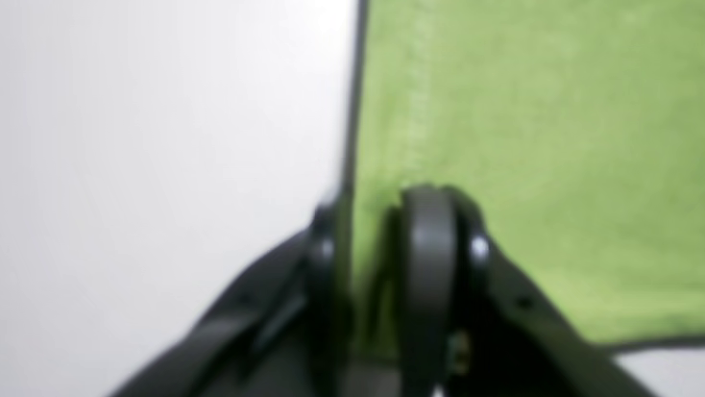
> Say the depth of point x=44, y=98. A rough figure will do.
Looks like 0.12 meters.
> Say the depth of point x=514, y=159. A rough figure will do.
Looks like 0.13 meters.
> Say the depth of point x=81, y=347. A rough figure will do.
Looks like 0.12 meters.
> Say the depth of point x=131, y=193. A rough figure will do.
Looks like 0.12 meters.
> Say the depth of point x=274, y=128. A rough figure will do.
Looks like 0.13 meters.
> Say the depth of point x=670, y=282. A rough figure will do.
Looks like 0.13 meters.
